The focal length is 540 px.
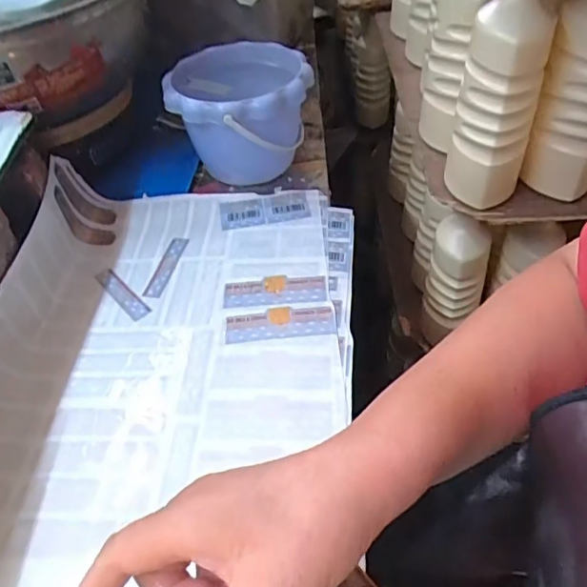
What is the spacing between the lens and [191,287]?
0.52 meters

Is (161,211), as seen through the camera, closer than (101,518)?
No

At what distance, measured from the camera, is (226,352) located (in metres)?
0.46

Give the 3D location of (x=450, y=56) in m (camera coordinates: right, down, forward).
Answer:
(0.166, -0.251, 0.576)

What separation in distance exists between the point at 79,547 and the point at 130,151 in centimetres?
47.6

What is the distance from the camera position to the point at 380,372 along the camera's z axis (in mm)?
1343

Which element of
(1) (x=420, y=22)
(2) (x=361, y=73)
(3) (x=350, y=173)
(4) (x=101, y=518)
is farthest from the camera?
(2) (x=361, y=73)

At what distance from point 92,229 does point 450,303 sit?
44.7cm

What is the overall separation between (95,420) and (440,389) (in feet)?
0.90

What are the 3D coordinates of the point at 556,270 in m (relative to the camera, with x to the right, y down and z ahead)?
(0.163, -0.015, 0.338)

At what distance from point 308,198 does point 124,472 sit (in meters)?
0.34

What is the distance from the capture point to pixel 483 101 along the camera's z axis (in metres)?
0.49

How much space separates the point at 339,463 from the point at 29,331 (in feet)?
1.14

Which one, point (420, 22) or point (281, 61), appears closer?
point (281, 61)

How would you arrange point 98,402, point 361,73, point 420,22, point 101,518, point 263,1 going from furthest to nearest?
1. point 361,73
2. point 420,22
3. point 263,1
4. point 98,402
5. point 101,518

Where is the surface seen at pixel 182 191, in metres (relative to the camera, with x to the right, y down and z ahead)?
(-0.125, -0.115, 0.611)

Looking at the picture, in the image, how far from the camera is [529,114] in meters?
0.50

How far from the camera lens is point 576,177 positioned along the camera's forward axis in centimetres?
54.6

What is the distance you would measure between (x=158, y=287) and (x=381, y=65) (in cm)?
88.8

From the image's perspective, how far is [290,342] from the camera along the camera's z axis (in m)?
0.46

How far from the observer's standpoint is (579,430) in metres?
0.22

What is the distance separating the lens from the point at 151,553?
0.759 feet
